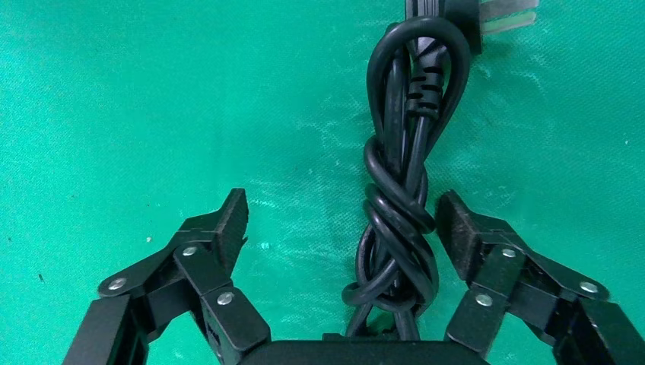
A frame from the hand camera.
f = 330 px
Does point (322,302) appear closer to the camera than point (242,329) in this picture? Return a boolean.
False
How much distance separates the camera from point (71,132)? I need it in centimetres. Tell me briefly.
19.9 centimetres or so.
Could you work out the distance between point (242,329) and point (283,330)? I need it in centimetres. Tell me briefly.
11.5 centimetres or so.
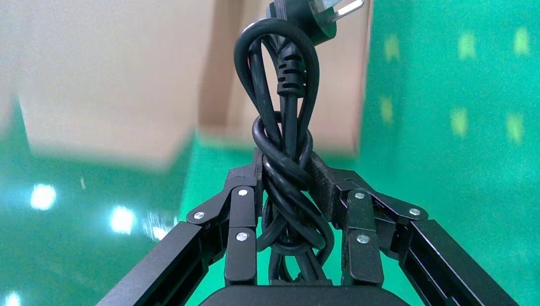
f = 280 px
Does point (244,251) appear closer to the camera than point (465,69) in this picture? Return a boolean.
True
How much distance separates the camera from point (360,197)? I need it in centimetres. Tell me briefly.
11.4 centimetres or so.
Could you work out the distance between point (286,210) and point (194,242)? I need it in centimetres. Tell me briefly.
5.0 centimetres or so.
